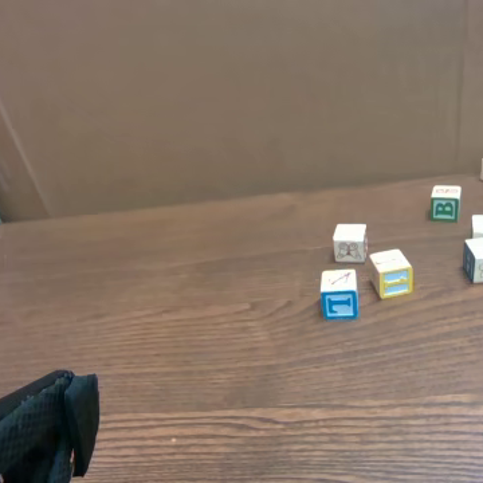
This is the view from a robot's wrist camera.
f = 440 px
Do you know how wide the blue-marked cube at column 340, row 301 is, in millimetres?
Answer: Approx. 30 mm
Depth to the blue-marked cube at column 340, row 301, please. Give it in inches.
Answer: Approx. 14.4 in
